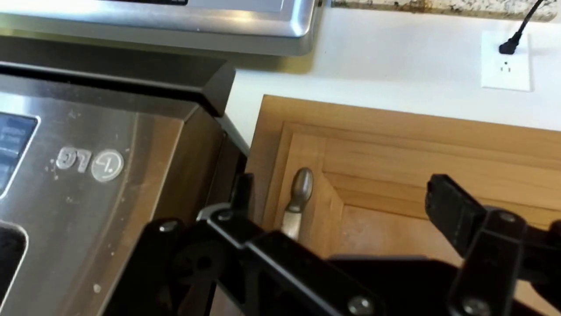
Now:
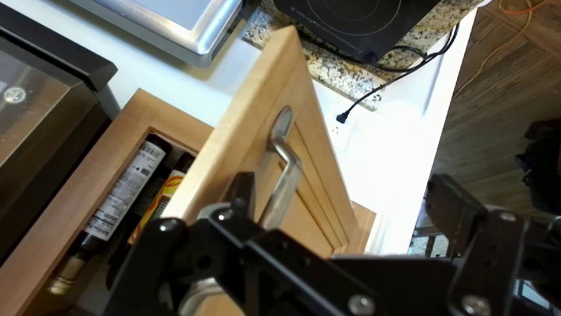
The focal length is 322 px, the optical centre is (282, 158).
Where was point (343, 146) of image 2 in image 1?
[527, 84]
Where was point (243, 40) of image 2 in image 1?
[333, 6]
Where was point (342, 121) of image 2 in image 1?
[511, 51]
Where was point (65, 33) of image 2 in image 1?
hidden
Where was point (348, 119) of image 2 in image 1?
[520, 44]
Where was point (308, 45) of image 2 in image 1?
out of view
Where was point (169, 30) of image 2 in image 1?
[254, 23]
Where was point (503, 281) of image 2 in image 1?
on the gripper
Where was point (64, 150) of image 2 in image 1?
hidden
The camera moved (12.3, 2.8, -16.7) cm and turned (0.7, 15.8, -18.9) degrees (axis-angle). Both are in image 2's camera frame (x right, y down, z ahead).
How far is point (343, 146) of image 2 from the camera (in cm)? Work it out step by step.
In image 1: (527, 84)
Lens distortion: small
With the camera's turn undone = (527, 84) rotated by (-0.7, -15.8, 18.9) degrees = (417, 156)
Disparity in x = 417 - 343 = 74 px
Pixels from centre = 417 - 282 = 135 px
Depth = (focal length * move right - pixels from centre * move ahead) / disparity = (322 * 12.3 - 135 * (-16.7)) / 74 = (3960.6 - (-2254.5)) / 74 = 6215.1 / 74 = 84.0 cm
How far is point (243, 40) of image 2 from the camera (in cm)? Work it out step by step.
In image 1: (333, 6)
Lens distortion: small
With the camera's turn undone = (333, 6) rotated by (-0.7, -15.8, 18.9) degrees = (290, 24)
Disparity in x = 290 - 243 = 47 px
Pixels from centre = 290 - 282 = 8 px
Depth = (focal length * move right - pixels from centre * move ahead) / disparity = (322 * 12.3 - 8 * (-16.7)) / 47 = (3960.6 - (-133.6)) / 47 = 4094.2 / 47 = 87.1 cm
